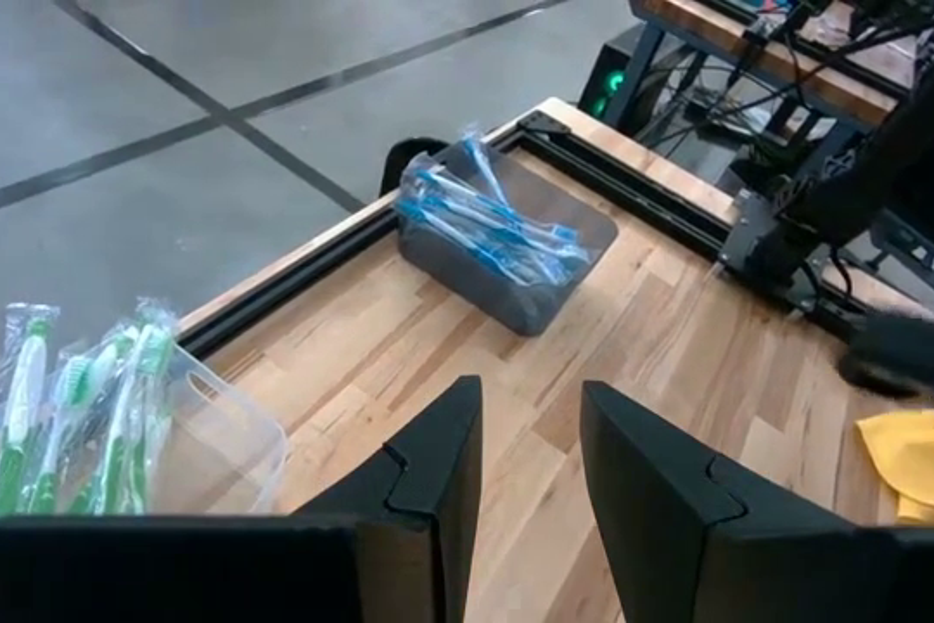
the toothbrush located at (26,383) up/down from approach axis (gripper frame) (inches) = down: 3.3
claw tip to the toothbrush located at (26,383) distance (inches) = 12.8
